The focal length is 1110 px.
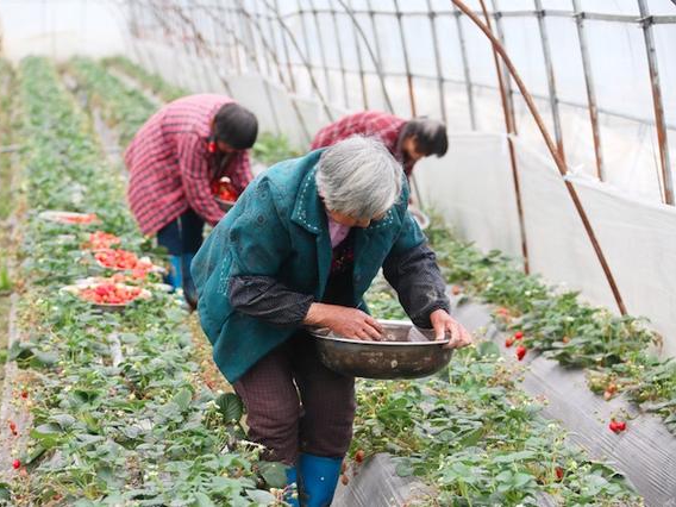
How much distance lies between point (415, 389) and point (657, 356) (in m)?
1.41

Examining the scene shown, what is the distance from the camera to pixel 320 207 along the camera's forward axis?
3.31 meters

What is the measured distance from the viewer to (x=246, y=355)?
359 cm

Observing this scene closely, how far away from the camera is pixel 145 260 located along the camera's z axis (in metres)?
6.33

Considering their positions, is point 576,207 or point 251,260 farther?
point 576,207

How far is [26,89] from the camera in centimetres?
1839

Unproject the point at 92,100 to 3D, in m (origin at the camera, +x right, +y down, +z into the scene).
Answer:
(-4.44, -2.76, 19.99)

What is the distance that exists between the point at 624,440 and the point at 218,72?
13.8 meters

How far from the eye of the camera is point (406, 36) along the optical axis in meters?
10.3

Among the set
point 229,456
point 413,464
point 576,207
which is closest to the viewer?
point 229,456

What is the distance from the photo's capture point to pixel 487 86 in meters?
8.64

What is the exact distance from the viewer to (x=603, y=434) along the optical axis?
4.64 m

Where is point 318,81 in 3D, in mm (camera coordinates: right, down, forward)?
(-254, -2224, 14327)

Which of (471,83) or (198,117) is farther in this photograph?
(471,83)

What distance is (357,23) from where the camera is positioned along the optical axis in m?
10.8

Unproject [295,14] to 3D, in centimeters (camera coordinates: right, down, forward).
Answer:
(-54, -307, 1425)

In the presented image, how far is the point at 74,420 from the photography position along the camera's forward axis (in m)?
3.77

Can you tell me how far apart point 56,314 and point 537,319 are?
7.90ft

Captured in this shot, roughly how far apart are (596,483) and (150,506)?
1.39 metres

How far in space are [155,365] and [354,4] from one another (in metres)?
7.81

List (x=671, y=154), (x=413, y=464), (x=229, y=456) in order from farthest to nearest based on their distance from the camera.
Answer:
(x=671, y=154)
(x=413, y=464)
(x=229, y=456)

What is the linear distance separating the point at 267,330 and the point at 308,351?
25 centimetres

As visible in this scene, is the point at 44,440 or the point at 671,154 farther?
the point at 671,154
